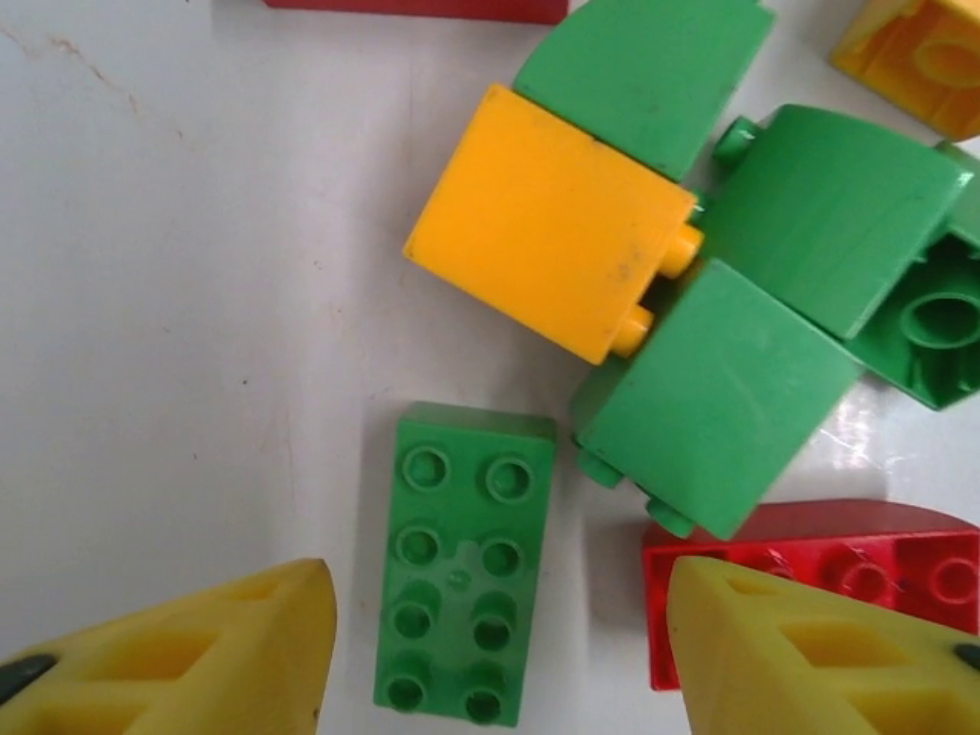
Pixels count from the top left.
In the photo, is the yellow brick @ <919, 62> right or left of the green brick @ <720, 406>? right
On the screen, to get to the yellow brick @ <919, 62>, which vertical direction does the green brick @ <720, 406> need to take? up
Would going 8 millimeters forward take the gripper's fingertips beyond the green brick @ <720, 406>? no
